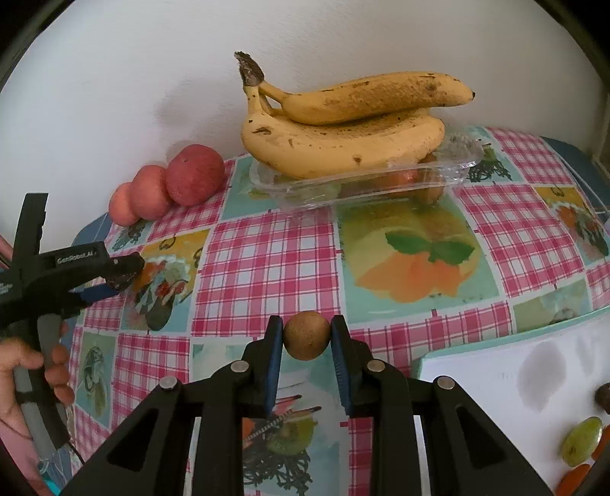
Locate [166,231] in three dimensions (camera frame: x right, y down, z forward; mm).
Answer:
(-176, -39, 262)

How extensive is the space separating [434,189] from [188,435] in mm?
221

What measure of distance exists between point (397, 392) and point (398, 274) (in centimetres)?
10.3

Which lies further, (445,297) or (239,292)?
(239,292)

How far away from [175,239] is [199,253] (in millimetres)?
56

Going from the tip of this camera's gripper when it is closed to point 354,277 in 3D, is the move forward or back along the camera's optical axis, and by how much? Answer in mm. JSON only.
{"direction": "forward", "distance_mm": 33}

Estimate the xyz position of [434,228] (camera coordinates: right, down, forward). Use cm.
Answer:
(10.5, -2.7, 16.6)

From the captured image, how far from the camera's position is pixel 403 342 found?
5.19 inches

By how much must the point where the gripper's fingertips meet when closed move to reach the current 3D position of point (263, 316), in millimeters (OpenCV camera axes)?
(-31, 3, 37)

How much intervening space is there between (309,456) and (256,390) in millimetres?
91

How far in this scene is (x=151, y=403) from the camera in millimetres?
55

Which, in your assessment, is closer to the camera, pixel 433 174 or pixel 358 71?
pixel 433 174

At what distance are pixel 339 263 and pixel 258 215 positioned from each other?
0.341 feet

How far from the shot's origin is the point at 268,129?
151 millimetres

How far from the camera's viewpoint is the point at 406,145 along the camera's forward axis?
142 millimetres

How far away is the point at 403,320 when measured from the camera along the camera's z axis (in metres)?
0.138

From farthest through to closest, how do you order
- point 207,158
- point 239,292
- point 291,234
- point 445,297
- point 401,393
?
point 207,158
point 291,234
point 239,292
point 445,297
point 401,393

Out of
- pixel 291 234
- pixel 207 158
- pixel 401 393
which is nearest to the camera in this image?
pixel 401 393

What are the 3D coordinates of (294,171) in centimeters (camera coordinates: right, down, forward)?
(-0.6, -6.3, 15.3)

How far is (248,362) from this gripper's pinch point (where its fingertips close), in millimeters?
51

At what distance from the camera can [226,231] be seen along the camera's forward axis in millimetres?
226

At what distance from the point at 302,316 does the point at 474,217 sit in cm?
16.8

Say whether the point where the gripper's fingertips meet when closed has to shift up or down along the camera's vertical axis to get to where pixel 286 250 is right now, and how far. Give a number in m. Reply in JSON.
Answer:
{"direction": "up", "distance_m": 0.047}

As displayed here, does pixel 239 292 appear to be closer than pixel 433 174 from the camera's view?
No

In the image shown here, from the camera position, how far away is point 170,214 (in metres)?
0.285

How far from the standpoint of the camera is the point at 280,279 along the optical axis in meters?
0.178

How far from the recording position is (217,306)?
0.181m
